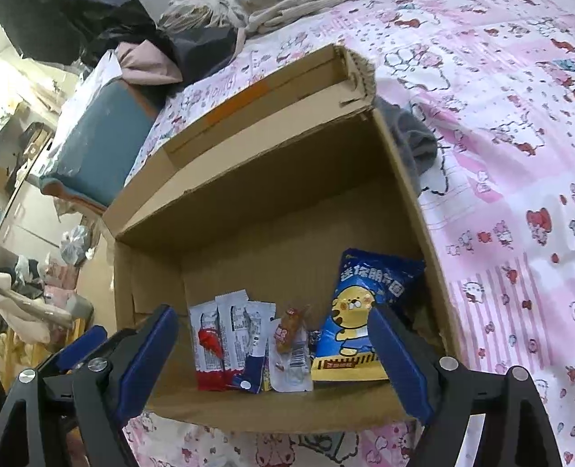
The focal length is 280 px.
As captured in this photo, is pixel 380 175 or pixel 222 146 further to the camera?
pixel 222 146

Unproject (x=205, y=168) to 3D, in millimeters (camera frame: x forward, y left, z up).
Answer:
(250, 77, 61)

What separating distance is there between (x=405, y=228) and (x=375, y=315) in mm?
143

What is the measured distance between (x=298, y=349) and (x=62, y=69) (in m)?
1.54

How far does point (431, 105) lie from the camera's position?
0.27m

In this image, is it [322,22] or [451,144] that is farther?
[322,22]

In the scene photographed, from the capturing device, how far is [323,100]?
230 millimetres

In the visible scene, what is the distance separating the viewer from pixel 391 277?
19.7 cm

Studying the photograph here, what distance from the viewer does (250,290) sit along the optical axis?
28.4cm

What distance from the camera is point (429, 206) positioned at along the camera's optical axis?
0.24 meters

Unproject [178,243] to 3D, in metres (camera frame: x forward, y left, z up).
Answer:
(0.301, 0.124, -0.012)

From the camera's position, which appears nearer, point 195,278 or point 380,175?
point 380,175

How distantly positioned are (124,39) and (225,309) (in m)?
1.01

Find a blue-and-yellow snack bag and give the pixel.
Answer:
[362,321]

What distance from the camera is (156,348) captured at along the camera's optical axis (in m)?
0.09

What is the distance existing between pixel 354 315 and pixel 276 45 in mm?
717

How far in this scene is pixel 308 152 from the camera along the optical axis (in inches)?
7.61

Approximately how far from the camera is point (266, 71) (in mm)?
560
